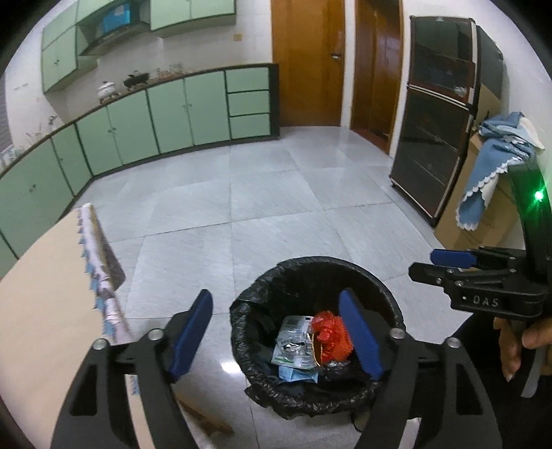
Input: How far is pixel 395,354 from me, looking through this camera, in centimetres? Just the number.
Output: 6.8
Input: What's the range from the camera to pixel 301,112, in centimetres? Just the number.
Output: 220.4
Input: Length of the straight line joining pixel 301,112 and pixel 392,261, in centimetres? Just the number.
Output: 210.1
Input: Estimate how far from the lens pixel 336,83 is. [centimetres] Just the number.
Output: 198.9
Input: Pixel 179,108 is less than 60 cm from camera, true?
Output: No.
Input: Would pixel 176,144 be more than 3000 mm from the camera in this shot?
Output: No.
